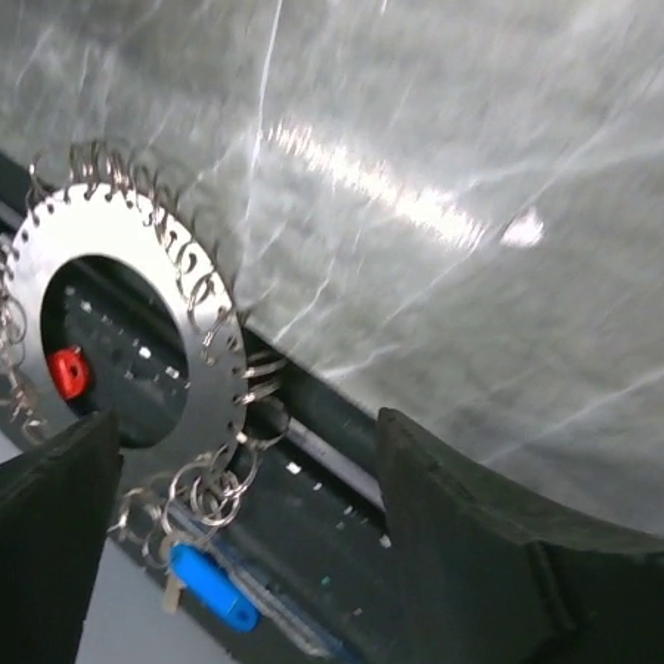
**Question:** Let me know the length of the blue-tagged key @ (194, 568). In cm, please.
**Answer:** My estimate is 5 cm.

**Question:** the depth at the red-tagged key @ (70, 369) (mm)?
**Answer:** It's 270 mm away.

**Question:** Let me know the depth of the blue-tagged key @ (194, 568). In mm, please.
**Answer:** Somewhere near 252 mm.

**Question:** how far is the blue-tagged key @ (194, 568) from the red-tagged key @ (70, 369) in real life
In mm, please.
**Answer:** I'd say 106 mm.

